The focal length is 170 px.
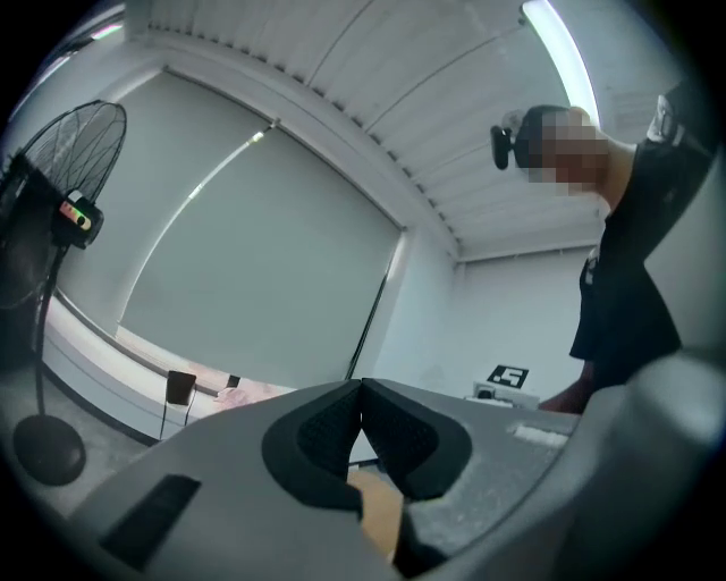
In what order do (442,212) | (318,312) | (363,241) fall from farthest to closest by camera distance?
(442,212), (363,241), (318,312)

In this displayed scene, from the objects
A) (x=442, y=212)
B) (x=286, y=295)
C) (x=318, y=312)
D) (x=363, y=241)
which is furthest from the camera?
(x=442, y=212)

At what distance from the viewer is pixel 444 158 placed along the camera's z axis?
131.1cm

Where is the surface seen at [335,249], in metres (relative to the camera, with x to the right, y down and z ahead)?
(-0.224, -0.376, 1.445)

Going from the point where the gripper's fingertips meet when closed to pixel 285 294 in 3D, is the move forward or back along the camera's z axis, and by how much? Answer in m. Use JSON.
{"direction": "forward", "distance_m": 1.079}

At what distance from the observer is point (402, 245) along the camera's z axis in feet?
6.160

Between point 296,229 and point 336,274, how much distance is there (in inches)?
19.07

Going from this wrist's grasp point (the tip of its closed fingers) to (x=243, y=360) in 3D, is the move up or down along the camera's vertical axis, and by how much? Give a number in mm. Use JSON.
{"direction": "down", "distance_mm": 409}

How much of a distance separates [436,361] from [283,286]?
1.851 m

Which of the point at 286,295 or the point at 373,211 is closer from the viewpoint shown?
the point at 286,295

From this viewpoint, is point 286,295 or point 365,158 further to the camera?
point 365,158

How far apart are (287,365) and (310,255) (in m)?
0.868

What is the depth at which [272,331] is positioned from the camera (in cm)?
112.7

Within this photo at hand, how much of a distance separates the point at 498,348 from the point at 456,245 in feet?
4.797

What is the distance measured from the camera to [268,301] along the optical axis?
1.117m

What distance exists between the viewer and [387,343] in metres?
1.444

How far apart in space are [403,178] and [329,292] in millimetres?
1392

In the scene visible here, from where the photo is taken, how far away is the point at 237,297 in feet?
3.259

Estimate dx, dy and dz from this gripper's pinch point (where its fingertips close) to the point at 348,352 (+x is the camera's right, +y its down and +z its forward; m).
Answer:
(-0.119, 0.489, 1.390)

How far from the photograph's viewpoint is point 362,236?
63.90 inches

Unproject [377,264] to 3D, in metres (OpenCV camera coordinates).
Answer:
(0.164, -0.282, 1.729)

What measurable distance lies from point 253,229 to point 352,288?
92.8 centimetres

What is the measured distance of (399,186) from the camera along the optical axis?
1.530m

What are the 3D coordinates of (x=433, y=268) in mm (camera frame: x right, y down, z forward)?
(879, -292, 1966)

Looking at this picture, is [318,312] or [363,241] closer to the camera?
[318,312]

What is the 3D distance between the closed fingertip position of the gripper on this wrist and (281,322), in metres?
1.218

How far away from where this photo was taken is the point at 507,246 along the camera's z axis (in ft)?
5.821
